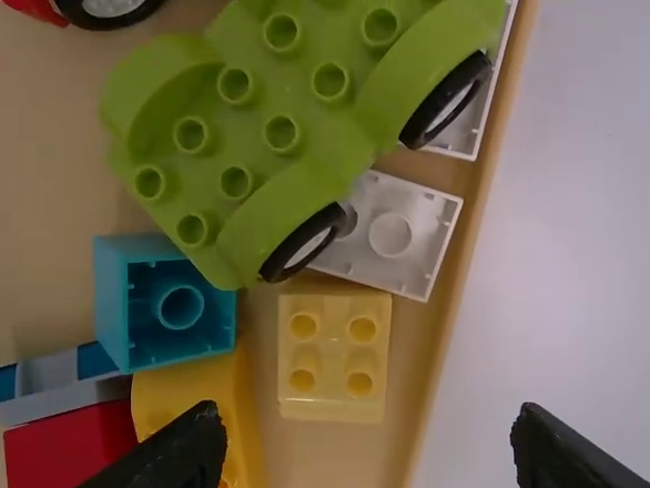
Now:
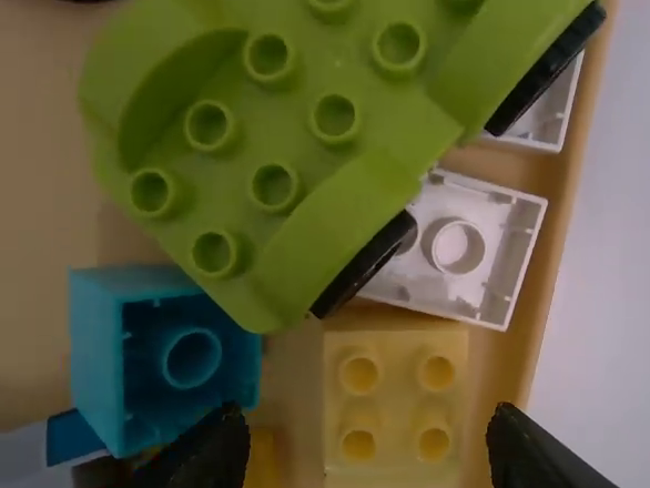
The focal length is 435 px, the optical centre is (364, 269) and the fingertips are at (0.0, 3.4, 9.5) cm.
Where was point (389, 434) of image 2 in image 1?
[326, 374]
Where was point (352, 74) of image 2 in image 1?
[296, 101]
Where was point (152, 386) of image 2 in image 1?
[151, 325]
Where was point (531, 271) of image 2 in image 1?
[449, 255]
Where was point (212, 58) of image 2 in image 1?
[195, 85]
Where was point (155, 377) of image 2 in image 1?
[153, 319]
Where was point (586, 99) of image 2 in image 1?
[498, 118]
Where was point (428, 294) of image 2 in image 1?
[366, 269]
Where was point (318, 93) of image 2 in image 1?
[270, 115]
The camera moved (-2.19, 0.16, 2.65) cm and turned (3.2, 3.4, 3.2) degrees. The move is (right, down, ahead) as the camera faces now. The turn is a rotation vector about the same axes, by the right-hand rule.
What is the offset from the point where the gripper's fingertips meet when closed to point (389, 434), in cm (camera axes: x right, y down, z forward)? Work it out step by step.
Match in image 1: (326, 374)
Lens distortion: small
With the camera's turn undone = (326, 374) rotated by (-3.2, -3.4, -3.2) degrees = (306, 404)
Disparity in x = 306 - 389 = -83 px
Pixels from centre = 306 - 364 = -58 px
Depth = (focal length * move right - pixels from centre * move ahead) / disparity = (435 * (-2.19) - (-58) * 2.65) / (-83) = (-952.65 - (-153.7)) / (-83) = -798.95 / (-83) = 9.6 cm
Right of the camera = (x - centre x) * depth / focal length = (389 - 364) * 9.6 / 435 = 0.6 cm
Down from the camera = (y - centre y) * depth / focal length = (434 - 269) * 9.6 / 435 = 3.6 cm
From the fingertips = (right, down, depth) - fingertips = (0.6, 3.6, 9.6) - (0.0, 3.4, 9.5) = (0.6, 0.2, 0.1) cm
If I closed now, would that point be between the fingertips? yes
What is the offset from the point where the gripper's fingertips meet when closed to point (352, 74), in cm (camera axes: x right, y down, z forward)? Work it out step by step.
Match in image 1: (296, 101)
Lens distortion: small
With the camera's turn undone = (296, 101) rotated by (-3.2, -3.4, -3.2) degrees = (262, 131)
Disparity in x = 262 - 352 = -90 px
Pixels from centre = 262 - 364 = -102 px
Depth = (focal length * move right - pixels from centre * move ahead) / disparity = (435 * (-2.19) - (-102) * 2.65) / (-90) = (-952.65 - (-270.3)) / (-90) = -682.35 / (-90) = 7.6 cm
Right of the camera = (x - centre x) * depth / focal length = (352 - 364) * 7.6 / 435 = -0.2 cm
Down from the camera = (y - centre y) * depth / focal length = (74 - 269) * 7.6 / 435 = -3.4 cm
From the fingertips = (right, down, depth) - fingertips = (-0.2, -3.4, 7.6) - (0.0, 3.4, 9.5) = (-0.2, -6.8, -1.9) cm
If I closed now, would that point be between the fingertips? no
